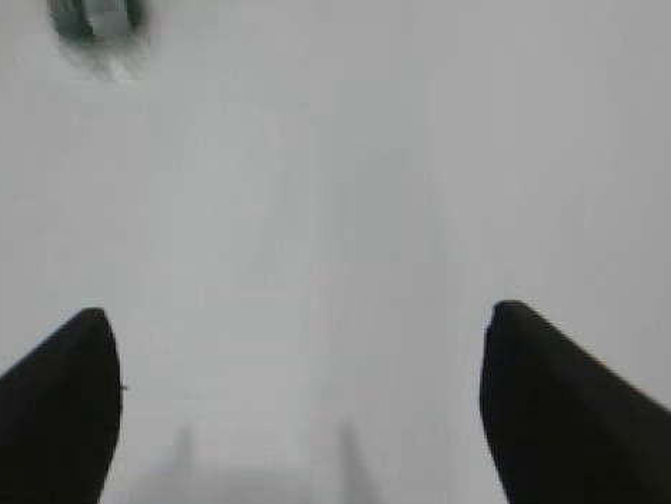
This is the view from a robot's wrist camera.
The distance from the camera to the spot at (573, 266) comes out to 39.5 cm.
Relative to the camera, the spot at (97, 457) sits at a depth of 10.9 cm.
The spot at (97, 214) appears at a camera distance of 39.1 cm.
